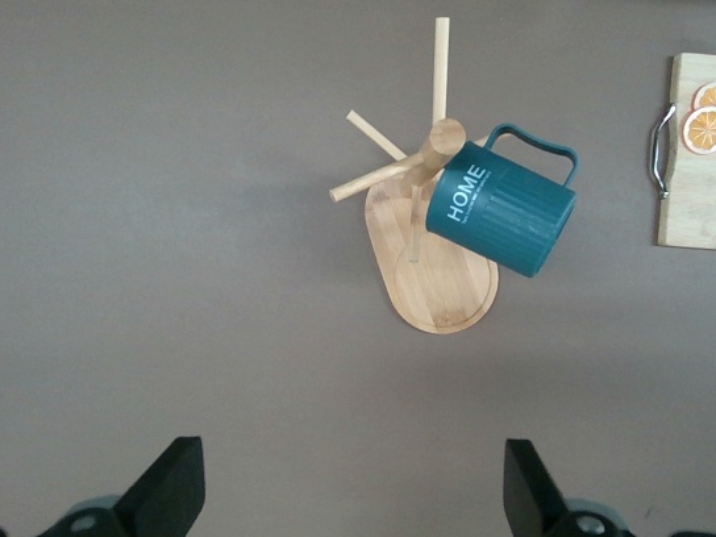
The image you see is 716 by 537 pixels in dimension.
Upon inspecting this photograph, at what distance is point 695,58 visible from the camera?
1.983 ft

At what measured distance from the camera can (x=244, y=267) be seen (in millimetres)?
630

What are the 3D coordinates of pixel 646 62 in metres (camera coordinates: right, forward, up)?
(0.362, 0.620, 0.258)

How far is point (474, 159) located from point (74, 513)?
0.335 meters

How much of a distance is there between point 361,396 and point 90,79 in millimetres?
501

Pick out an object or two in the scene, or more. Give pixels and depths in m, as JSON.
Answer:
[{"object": "cup", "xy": [508, 212], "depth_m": 0.370}]

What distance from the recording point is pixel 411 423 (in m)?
0.637

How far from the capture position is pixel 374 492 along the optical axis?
64.0 centimetres

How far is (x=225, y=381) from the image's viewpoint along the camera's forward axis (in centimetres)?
63.5

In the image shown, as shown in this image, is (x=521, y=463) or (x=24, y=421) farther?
(x=24, y=421)

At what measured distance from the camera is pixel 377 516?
2.105 ft

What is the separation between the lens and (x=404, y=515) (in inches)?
25.26

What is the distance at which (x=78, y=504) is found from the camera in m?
0.641

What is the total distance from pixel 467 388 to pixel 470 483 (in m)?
0.124

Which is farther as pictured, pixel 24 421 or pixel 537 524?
pixel 24 421

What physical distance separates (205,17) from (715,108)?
62.7 cm

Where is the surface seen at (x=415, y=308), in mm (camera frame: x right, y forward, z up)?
(71, 624, -50)
